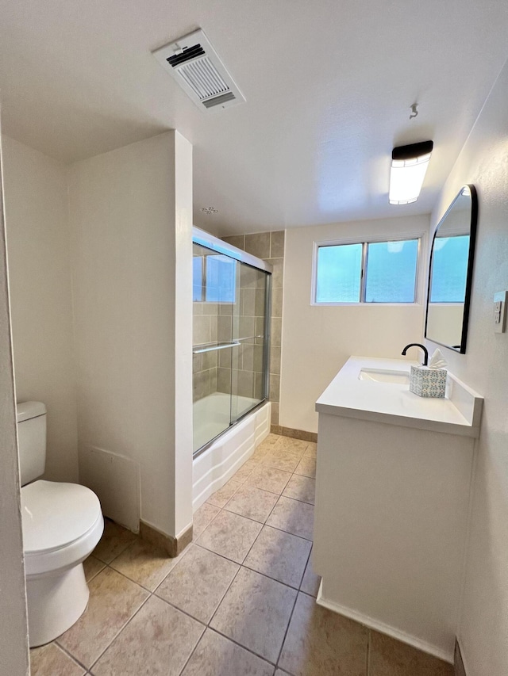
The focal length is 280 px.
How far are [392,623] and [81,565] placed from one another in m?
1.41

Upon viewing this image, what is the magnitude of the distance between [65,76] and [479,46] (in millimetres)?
1466

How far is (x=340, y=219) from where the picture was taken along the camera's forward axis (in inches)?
99.7

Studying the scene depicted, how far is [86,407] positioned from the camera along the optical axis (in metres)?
1.80

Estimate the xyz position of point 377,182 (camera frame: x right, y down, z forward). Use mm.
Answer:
(804, -1014, 1820)

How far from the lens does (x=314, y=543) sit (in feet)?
4.31

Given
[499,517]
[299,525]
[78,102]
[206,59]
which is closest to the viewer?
[499,517]

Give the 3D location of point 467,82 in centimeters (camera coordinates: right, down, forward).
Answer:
(80, -96, 104)

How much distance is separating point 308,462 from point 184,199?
229cm

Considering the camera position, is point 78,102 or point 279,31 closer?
point 279,31

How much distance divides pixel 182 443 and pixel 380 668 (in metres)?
1.21

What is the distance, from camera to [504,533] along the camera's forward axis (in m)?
0.79

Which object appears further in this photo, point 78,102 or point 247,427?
point 247,427

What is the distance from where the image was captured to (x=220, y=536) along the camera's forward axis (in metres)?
1.67

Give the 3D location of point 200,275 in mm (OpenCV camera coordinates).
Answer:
(-474, -555, 2471)

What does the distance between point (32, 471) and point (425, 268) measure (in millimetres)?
3070

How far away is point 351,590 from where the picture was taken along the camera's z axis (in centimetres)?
127

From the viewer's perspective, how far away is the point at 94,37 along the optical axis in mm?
920

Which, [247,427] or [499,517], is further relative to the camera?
[247,427]

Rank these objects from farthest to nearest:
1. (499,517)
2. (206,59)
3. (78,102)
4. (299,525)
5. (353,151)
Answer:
(299,525) > (353,151) > (78,102) > (206,59) > (499,517)

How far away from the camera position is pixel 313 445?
2.83 meters

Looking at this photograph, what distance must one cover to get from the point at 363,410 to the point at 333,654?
972 millimetres

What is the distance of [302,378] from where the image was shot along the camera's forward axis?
2889mm
